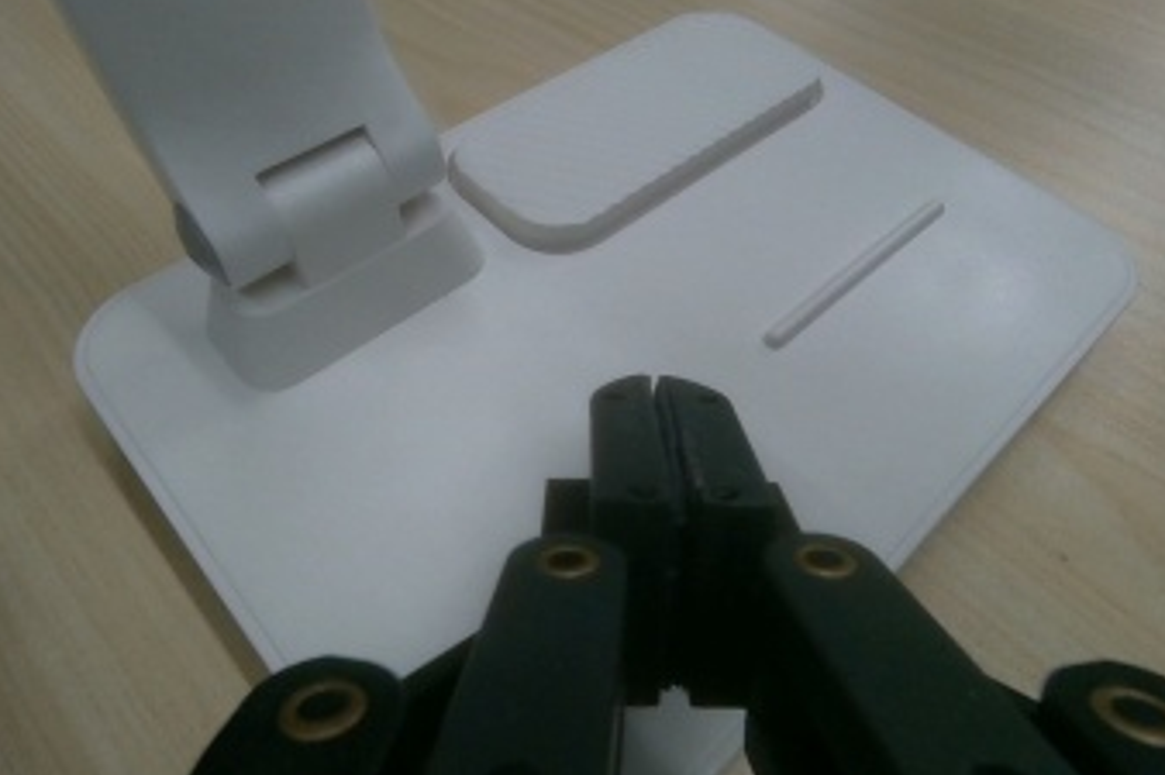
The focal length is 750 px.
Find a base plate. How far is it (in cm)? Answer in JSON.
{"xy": [349, 487], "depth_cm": 11.3}
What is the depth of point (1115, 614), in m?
0.119
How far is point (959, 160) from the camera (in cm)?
16.3
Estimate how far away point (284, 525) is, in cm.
11.0
